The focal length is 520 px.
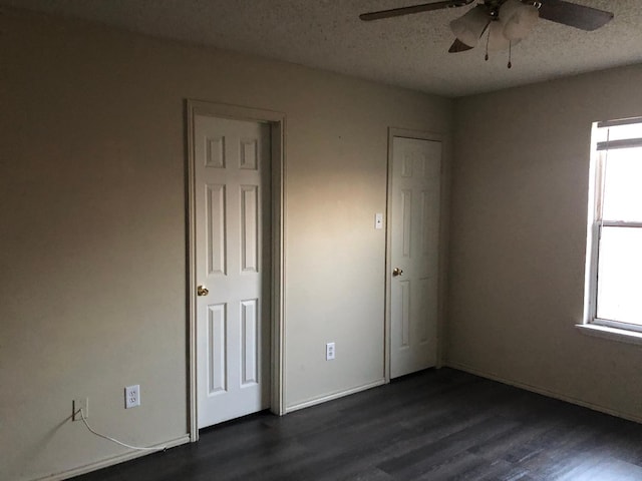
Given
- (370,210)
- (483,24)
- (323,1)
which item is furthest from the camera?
(370,210)

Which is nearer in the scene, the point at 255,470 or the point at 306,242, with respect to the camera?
the point at 255,470

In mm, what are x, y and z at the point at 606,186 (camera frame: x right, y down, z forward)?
(2027, -381, 3719)

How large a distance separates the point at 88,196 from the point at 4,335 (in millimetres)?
783

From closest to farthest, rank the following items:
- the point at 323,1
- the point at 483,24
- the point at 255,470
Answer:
the point at 483,24
the point at 323,1
the point at 255,470

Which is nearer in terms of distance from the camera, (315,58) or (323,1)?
(323,1)

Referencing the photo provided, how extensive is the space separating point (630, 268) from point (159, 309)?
3.13 meters

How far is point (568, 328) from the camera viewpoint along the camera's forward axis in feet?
12.6

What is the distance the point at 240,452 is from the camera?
9.98 feet

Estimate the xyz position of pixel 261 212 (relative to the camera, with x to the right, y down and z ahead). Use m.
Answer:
(-0.40, -0.18, 3.50)

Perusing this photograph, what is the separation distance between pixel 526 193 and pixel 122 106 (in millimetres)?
2959

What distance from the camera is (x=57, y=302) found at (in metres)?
2.67

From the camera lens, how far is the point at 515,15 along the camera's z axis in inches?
69.4

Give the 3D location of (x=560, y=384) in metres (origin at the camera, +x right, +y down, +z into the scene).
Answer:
(1.79, 1.07, 3.91)

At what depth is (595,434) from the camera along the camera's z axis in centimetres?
332

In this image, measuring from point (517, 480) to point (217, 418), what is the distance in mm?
1818

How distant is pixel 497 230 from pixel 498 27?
103 inches

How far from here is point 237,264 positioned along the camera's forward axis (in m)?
3.41

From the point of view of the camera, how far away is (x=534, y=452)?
3.09 metres

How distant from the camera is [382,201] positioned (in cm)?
409

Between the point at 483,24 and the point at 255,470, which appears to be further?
the point at 255,470

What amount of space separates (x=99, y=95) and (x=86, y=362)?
1.41 metres

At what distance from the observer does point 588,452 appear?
3090 millimetres
